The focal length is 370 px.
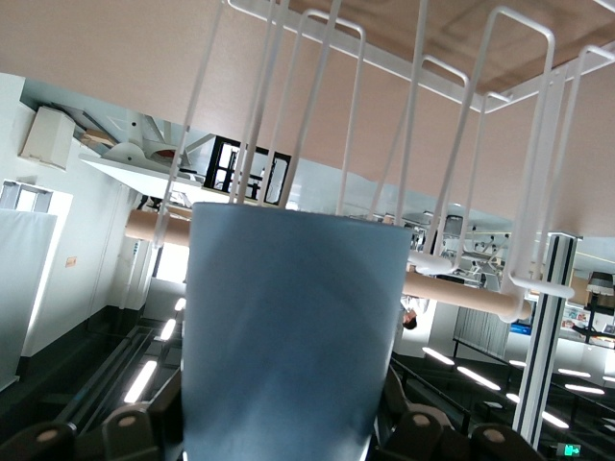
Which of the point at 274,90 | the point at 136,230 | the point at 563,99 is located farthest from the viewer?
the point at 274,90

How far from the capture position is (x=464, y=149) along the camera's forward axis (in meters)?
0.445

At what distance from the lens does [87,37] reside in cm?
36.7

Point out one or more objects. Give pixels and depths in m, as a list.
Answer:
- cup (289, 336): 0.100 m

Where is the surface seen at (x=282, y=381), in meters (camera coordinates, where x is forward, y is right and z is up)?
(0.101, -0.008, -0.040)

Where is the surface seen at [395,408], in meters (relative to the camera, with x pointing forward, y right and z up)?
(0.119, 0.027, -0.056)

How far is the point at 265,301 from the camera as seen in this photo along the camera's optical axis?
0.099 meters

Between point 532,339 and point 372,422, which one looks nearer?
point 372,422

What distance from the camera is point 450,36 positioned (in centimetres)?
24.7

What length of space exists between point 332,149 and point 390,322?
48.1cm

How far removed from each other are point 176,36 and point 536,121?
0.979ft

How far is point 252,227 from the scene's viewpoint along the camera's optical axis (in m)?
0.097

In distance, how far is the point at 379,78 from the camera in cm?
32.2

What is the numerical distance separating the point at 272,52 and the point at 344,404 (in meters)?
0.242

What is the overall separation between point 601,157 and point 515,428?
0.683m

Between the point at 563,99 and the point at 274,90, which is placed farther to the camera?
the point at 274,90

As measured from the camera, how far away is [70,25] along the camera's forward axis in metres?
0.346

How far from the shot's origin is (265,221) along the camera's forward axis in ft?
0.315
